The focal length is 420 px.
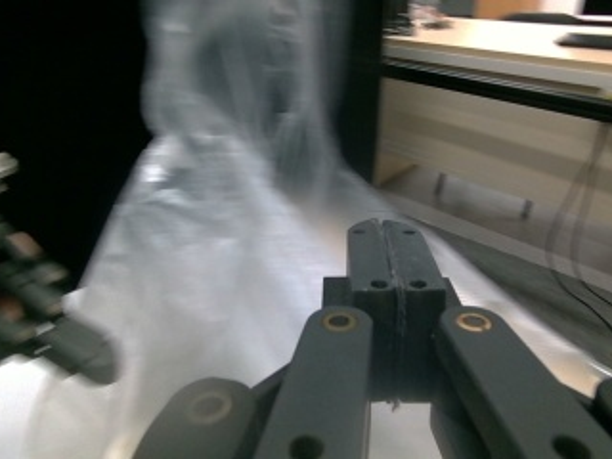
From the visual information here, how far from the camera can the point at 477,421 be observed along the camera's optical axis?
53 millimetres

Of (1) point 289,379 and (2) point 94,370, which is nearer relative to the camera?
(1) point 289,379

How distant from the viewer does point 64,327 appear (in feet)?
0.795

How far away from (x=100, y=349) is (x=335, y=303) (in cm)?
20.1

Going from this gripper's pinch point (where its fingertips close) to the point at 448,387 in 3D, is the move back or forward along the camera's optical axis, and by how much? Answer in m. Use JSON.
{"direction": "back", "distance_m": 0.045}

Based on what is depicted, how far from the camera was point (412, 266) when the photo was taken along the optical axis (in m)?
0.086

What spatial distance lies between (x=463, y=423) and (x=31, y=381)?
1.760 feet

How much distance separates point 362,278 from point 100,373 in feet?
0.667

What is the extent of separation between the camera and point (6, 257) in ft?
0.825

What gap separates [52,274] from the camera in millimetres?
254

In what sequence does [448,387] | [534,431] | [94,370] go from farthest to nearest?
1. [94,370]
2. [448,387]
3. [534,431]

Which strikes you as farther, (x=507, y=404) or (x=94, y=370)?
(x=94, y=370)

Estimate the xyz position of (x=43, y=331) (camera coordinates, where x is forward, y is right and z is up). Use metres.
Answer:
(0.235, -0.140, -0.055)

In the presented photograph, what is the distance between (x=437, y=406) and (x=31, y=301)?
9.45 inches

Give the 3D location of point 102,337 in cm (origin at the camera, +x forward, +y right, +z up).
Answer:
(24.6, -11.5, -6.1)

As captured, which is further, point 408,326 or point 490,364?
point 408,326

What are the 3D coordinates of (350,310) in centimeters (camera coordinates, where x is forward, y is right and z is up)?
(7.2, 0.8, -1.4)

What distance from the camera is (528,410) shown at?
4.8cm

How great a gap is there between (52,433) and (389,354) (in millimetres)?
456

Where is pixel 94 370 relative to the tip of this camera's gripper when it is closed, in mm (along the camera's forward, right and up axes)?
(121, -131, -69)

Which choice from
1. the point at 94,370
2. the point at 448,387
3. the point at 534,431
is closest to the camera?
the point at 534,431

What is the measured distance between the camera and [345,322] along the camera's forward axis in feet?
0.233

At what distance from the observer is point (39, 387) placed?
1.522ft

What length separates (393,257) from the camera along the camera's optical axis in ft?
0.298

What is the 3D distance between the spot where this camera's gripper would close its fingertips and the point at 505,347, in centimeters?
5.4
